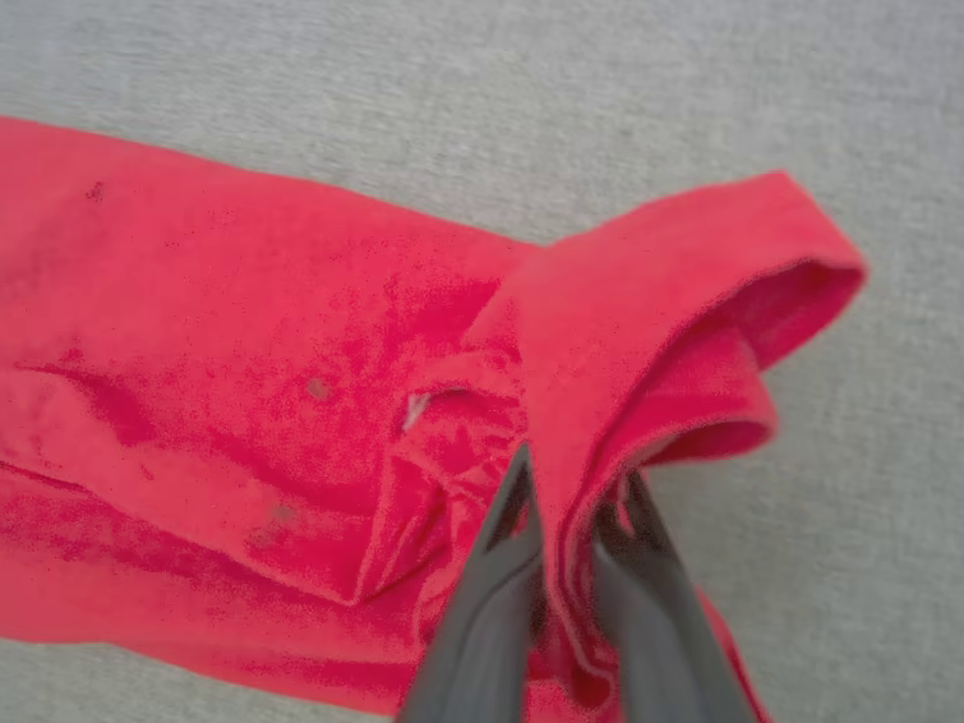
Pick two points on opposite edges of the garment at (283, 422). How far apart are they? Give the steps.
True size ≈ 13.8 cm
Opposite edges: (258, 686), (306, 182)
Apparent size = √((306 - 258)² + (686 - 182)²) = 506 px
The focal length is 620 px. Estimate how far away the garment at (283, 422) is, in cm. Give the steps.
Distance from the camera = focal length × true size / apparent size = 620 × 13.8 / 506 = 16.9 cm
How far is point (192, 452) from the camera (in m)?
0.167
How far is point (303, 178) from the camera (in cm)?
17.7
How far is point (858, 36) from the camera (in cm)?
17.2
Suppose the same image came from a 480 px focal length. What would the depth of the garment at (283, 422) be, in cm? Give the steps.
Distance from the camera = focal length × true size / apparent size = 480 × 13.8 / 506 = 13.1 cm
